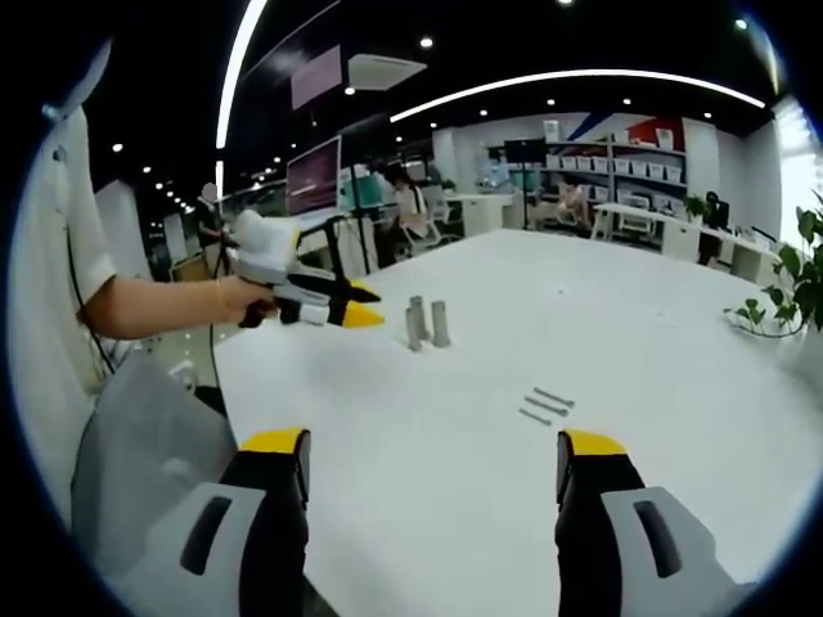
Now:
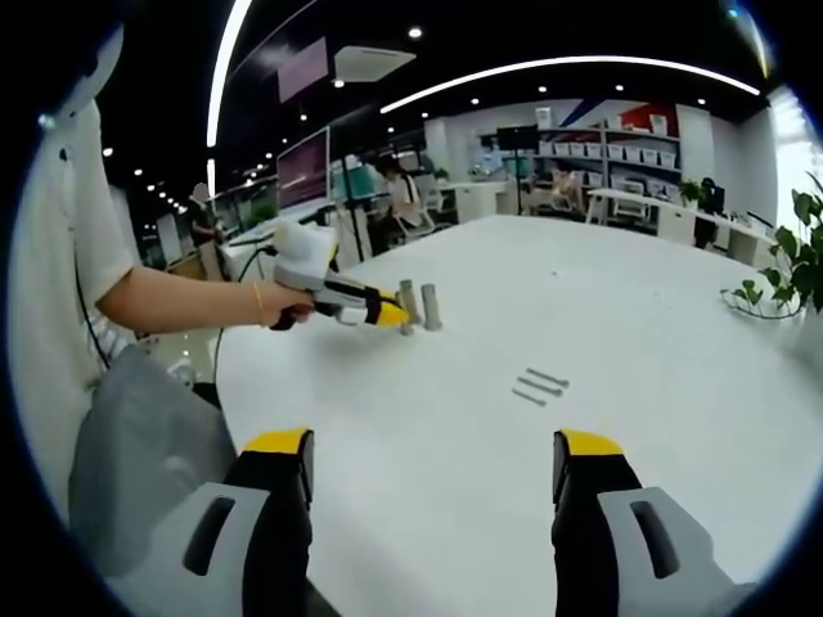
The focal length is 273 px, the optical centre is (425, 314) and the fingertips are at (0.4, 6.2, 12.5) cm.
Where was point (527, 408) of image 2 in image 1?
[533, 427]
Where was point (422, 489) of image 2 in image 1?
[424, 502]
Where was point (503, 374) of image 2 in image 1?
[510, 393]
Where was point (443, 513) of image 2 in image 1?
[445, 526]
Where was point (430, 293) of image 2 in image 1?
[440, 310]
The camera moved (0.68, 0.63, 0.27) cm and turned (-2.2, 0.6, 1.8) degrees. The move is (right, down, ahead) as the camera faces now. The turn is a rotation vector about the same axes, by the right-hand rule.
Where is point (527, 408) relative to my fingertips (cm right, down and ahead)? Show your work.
In image 1: (533, 427)
Lens distortion: too large to triangulate
Depth ≈ 23.9 cm
Right of the camera ≈ 9.9 cm
Down from the camera ≈ 9.1 cm
From the fingertips = (right, down, depth) − fingertips = (9.9, 9.1, 23.9) − (0.4, 6.2, 12.5) = (9.5, 2.9, 11.4) cm
Is that point where the fingertips would close? no
